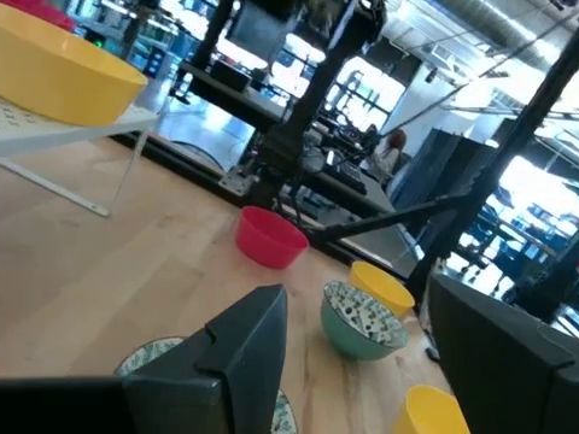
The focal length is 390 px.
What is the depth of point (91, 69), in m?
0.257
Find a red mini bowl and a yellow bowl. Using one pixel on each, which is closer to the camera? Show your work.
Red mini bowl: at (273, 241), depth ≈ 55.6 cm
Yellow bowl: at (37, 65), depth ≈ 24.2 cm
Compare the depths: 24.2 < 55.6
Answer: yellow bowl
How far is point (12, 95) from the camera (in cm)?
25.0
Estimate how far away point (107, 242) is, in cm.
41.5
